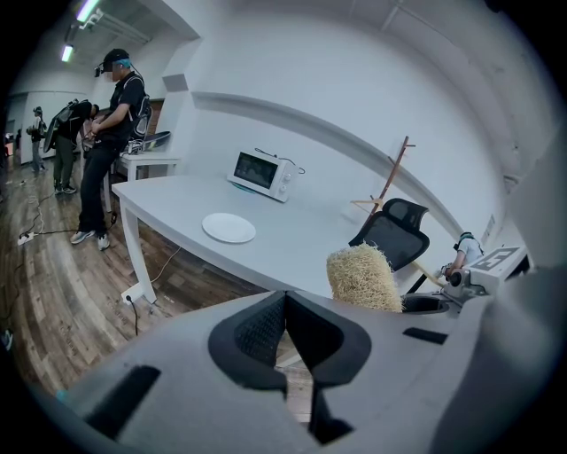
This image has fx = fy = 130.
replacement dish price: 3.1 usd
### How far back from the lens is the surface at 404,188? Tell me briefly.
I'd say 1104 millimetres.

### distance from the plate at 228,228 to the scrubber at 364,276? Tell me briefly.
approx 344 millimetres

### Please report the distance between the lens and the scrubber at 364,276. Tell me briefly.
Its depth is about 106 millimetres.

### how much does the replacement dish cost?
3.1 usd

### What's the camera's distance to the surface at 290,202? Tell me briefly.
The surface at 290,202 sits about 984 millimetres away.

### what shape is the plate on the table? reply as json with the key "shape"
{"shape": "round"}

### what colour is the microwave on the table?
white

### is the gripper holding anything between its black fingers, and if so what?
nothing, it looks empty

